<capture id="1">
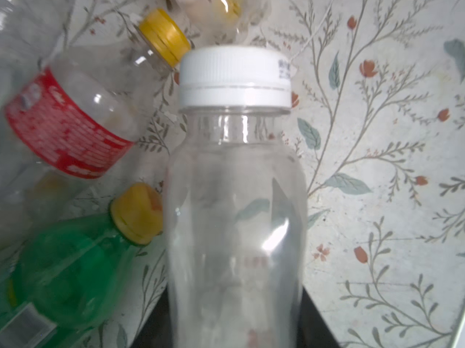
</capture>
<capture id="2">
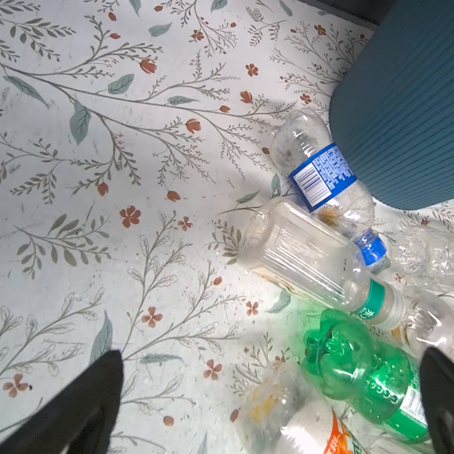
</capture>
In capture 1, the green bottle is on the left.
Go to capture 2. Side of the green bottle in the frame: right.
